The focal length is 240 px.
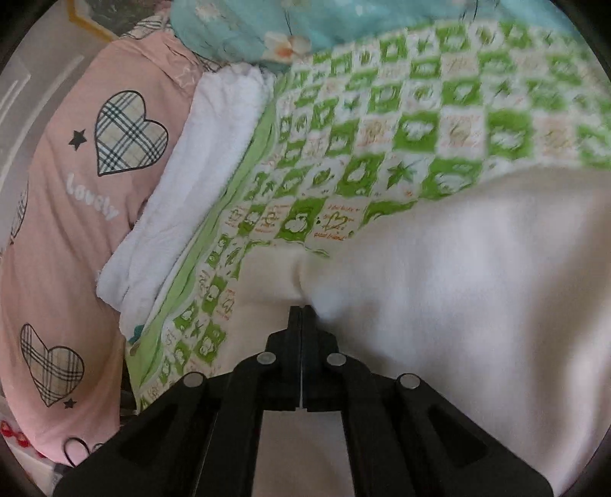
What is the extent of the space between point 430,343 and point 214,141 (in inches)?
18.93

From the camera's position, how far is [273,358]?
7.8 cm

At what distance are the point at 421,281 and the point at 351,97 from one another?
0.774 feet

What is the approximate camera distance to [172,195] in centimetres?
43.0

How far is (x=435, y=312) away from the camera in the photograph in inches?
3.58

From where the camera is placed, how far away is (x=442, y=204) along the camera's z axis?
103 mm

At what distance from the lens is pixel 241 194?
326 mm

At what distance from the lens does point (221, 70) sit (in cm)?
41.6

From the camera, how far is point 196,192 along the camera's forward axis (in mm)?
393

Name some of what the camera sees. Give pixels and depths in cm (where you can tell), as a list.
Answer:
- pink heart-print quilt (76, 214)
- white towel (199, 184): 39.9 cm
- white garment (458, 287): 8.8 cm

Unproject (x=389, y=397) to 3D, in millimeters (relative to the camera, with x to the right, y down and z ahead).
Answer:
(29, 49, 64)

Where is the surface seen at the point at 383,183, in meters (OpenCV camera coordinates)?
(0.064, -0.054, 0.173)

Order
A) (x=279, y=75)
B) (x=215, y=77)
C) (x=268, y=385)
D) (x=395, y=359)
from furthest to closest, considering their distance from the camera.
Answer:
(x=215, y=77) > (x=279, y=75) > (x=395, y=359) > (x=268, y=385)

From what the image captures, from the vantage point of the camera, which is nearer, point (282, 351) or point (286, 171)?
point (282, 351)

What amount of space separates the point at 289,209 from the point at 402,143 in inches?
4.96

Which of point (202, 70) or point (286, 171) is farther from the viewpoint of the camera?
point (202, 70)

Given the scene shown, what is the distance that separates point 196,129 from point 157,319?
1.379 ft

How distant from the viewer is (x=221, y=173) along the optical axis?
0.37m
